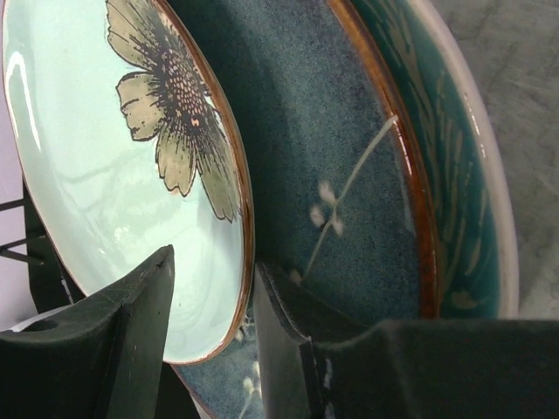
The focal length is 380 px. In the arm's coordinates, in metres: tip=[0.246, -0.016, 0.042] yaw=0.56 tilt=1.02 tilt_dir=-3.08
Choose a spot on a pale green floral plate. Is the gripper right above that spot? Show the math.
Pale green floral plate: at (112, 175)
Where the gripper would land: (219, 252)
Error right in the picture ≈ -0.076 m
Error up in the picture ≈ 0.012 m
Picture right, in the arm's axes = (cos(yaw), sin(yaw)) = (cos(0.56), sin(0.56)) = (0.847, 0.531)
Picture up, in the arm's axes = (-sin(yaw), cos(yaw)) = (-0.531, 0.847)
Move = error right × picture right + error up × picture up = -0.076 × (0.847, 0.531) + 0.012 × (-0.531, 0.847) = (-0.071, -0.030) m
New position = tip + move = (0.246, -0.016) + (-0.071, -0.030) = (0.175, -0.046) m
Distance to move = √((-0.071)² + (-0.030)²) = 0.077 m
Lined up (within 0.02 m)? 0.077 ≥ 0.02, so no
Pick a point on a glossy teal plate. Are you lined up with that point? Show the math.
Glossy teal plate: at (339, 148)
Where the gripper would land: (219, 252)
Error right in the picture ≈ 0.046 m
Error up in the picture ≈ 0.053 m
Picture right, in the arm's axes = (cos(yaw), sin(yaw)) = (cos(0.56), sin(0.56)) = (0.847, 0.531)
Picture up, in the arm's axes = (-sin(yaw), cos(yaw)) = (-0.531, 0.847)
Move = error right × picture right + error up × picture up = 0.046 × (0.847, 0.531) + 0.053 × (-0.531, 0.847) = (0.011, 0.069) m
New position = tip + move = (0.246, -0.016) + (0.011, 0.069) = (0.257, 0.053) m
Distance to move = √(0.011² + 0.069²) = 0.070 m
Lined up (within 0.02 m)? 0.070 ≥ 0.02, so no
